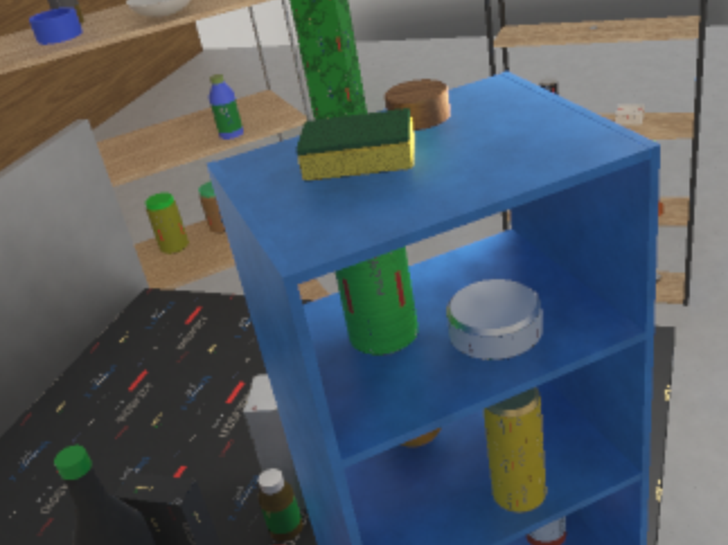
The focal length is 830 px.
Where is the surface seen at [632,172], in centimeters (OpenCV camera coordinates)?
(21.8, -8.1, 66.6)

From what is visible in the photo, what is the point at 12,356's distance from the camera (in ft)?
4.441

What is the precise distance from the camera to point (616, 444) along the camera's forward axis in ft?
2.792

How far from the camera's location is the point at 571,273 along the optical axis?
0.819 meters

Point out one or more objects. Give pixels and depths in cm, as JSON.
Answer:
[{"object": "bottle", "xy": [278, 505], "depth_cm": 102.8}, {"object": "sponge", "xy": [357, 145], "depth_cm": 66.0}, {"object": "can", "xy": [494, 320], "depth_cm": 71.8}]

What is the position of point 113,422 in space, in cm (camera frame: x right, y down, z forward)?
(-39.6, 23.8, 132.3)

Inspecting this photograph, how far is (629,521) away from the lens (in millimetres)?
881

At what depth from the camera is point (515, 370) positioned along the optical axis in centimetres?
71.2

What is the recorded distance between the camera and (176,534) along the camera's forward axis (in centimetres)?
93.7

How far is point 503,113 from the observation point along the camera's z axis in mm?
735

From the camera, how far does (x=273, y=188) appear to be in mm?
682
